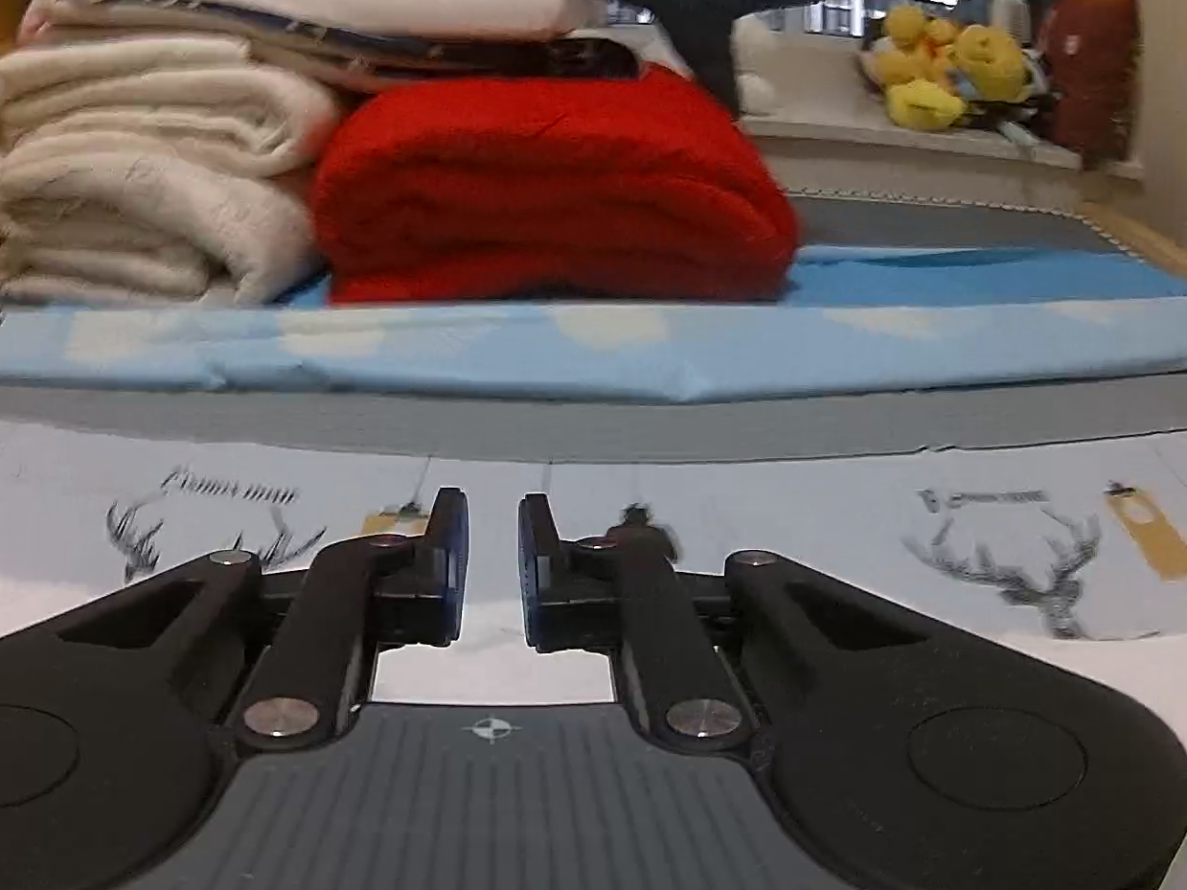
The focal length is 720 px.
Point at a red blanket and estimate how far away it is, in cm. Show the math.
Position in the image: (455, 189)
Opposite edges: (314, 186), (773, 182)
Size in pixels = sqrt((773 - 314)^2 + (186 - 182)^2) = 459 px
Physical size: about 53.0 cm
Distance from the camera = focal length * physical size / size in pixels = 720 * 53.0 / 459 = 83.1 cm
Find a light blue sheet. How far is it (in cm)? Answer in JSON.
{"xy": [631, 353], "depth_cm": 69.8}
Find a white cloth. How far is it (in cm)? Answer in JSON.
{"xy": [232, 115], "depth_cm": 84.6}
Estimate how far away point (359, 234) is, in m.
0.837
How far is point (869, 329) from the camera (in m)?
0.694
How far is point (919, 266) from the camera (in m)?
0.900
